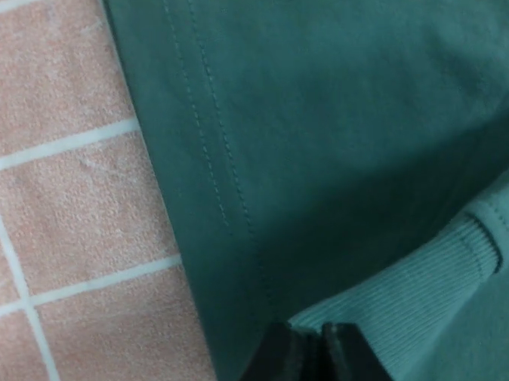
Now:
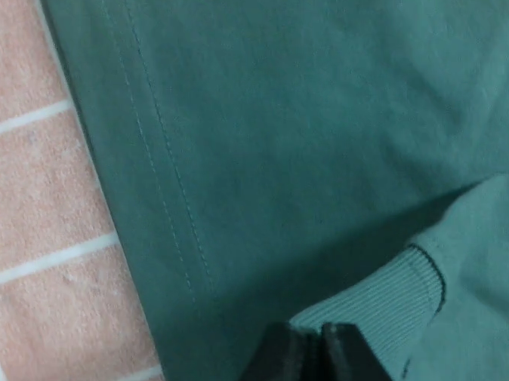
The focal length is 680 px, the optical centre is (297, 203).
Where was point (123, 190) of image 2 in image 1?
[145, 73]
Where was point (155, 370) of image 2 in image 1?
[174, 259]
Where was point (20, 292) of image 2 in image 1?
[34, 175]
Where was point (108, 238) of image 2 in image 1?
[128, 124]
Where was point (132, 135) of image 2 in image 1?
[157, 13]
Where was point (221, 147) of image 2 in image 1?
[252, 31]
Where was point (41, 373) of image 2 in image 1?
[57, 261]
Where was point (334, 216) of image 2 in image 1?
[369, 113]
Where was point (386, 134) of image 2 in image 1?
[431, 25]
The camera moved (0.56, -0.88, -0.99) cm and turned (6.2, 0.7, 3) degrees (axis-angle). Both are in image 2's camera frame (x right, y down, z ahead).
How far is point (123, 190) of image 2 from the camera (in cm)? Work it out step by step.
Same point in image 1: (145, 73)
Lens distortion: small
Corrected for the turn = (145, 73) rotated by (-6.2, -0.7, -3) degrees = (134, 156)
Parallax in y = 156 - 190 = -34 px
Pixels from centre = 156 - 203 = -47 px
Depth = (focal length · move down - pixels from centre · move ahead) / parallax = (680 · (-0.88) - (-47) · (-0.99)) / (-34) = (-598.4 - 46.53) / (-34) = -644.93 / (-34) = 19.0 cm
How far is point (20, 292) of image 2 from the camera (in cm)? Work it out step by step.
Same point in image 1: (34, 175)
Lens distortion: small
Corrected for the turn = (34, 175) rotated by (-6.2, -0.7, -3) degrees = (25, 263)
Parallax in y = 263 - 292 = -29 px
Pixels from centre = 263 - 203 = 60 px
Depth = (focal length · move down - pixels from centre · move ahead) / parallax = (680 · (-0.88) - 60 · (-0.99)) / (-29) = (-598.4 - (-59.4)) / (-29) = -539 / (-29) = 18.6 cm
